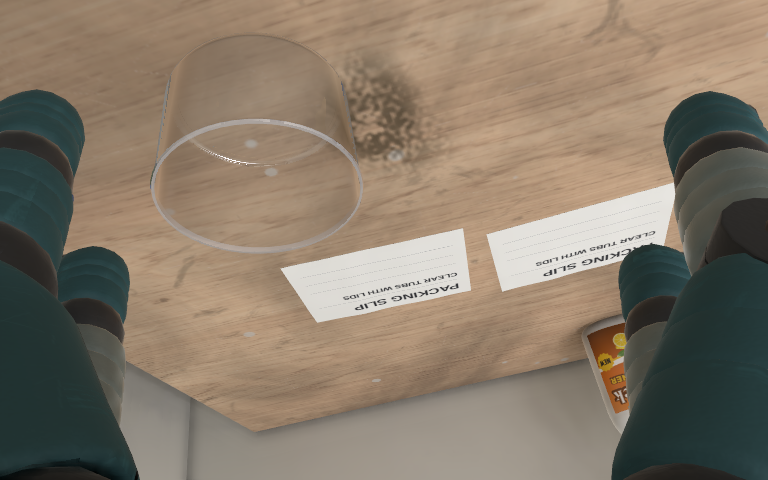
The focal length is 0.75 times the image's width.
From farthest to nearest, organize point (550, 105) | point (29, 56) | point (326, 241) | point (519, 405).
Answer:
point (519, 405) → point (326, 241) → point (550, 105) → point (29, 56)

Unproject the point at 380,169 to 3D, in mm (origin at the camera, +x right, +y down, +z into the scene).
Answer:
(-2, -46, 380)

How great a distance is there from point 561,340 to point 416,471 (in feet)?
0.796

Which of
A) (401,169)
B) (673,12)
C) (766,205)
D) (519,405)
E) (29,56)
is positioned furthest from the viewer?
(519,405)

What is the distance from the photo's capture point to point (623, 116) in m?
0.370

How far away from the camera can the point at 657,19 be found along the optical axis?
31.0 centimetres

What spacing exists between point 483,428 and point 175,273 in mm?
450

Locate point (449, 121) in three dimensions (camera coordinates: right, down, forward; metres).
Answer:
(0.040, -0.072, 0.352)

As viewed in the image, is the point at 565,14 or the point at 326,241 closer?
the point at 565,14

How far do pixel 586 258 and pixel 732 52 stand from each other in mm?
220

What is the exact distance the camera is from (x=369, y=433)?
0.757 metres

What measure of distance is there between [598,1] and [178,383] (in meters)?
0.540

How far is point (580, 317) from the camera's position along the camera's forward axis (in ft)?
2.045

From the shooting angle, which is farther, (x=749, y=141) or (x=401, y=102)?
(x=401, y=102)

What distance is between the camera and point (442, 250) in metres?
0.471

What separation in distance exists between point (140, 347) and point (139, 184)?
0.238m

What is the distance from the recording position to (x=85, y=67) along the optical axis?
28.7 cm

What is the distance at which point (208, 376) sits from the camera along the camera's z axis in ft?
2.026

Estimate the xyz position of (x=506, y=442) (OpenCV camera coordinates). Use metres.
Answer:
(0.150, 0.248, 0.709)

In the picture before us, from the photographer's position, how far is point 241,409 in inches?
28.10

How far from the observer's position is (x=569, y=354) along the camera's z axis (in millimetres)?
712

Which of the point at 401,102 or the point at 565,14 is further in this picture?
the point at 401,102

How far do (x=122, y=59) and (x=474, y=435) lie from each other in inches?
23.65
